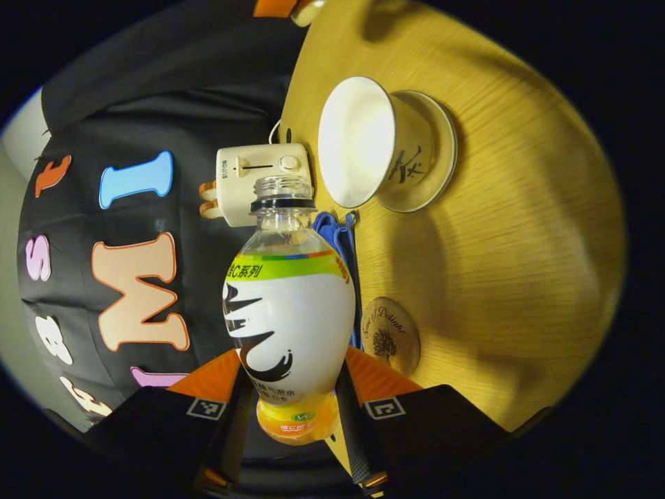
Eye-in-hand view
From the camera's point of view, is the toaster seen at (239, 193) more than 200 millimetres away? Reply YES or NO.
YES.
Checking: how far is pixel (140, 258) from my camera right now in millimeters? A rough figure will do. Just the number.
467
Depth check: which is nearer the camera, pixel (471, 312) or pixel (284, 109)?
pixel (471, 312)
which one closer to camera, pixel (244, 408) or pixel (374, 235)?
pixel (244, 408)
